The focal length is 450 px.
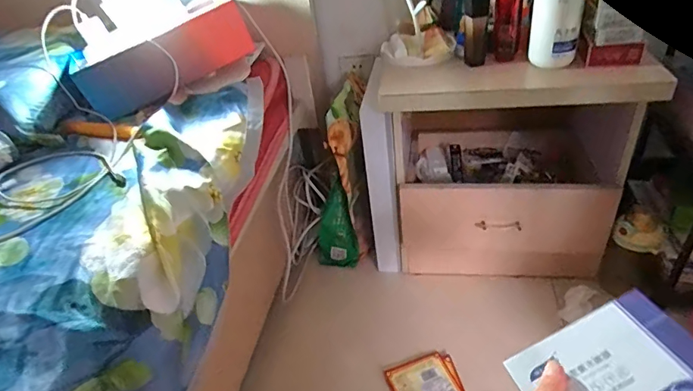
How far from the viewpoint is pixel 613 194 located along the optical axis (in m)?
0.792

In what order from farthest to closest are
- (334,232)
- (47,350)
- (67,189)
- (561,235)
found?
(334,232)
(561,235)
(67,189)
(47,350)

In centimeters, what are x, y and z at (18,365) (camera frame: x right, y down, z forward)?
(-26.7, 13.8, 36.6)

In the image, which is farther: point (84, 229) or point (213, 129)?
point (213, 129)

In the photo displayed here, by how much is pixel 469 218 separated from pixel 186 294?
0.556m

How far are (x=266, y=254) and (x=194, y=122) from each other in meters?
0.324

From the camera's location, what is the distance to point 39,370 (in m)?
0.359

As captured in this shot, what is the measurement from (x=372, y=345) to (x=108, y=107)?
77.9 cm

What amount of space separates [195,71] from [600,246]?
834 millimetres

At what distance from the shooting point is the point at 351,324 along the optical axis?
109.8 cm

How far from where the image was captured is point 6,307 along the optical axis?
16.34 inches

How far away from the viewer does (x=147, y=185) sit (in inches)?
21.26

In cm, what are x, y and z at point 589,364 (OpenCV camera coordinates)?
(18.6, 12.9, 34.1)

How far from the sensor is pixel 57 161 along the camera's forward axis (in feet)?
2.146

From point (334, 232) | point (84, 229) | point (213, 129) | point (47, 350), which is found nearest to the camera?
point (47, 350)

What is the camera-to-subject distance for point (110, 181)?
0.591 meters

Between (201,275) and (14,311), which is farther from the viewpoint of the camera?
(201,275)

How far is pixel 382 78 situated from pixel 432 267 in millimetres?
437

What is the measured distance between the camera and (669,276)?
804mm

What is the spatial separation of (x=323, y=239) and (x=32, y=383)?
0.703 meters

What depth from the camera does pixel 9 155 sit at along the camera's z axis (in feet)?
2.137

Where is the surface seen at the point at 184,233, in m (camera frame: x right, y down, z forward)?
(-0.183, 0.042, 0.505)

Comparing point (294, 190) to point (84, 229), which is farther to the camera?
point (294, 190)
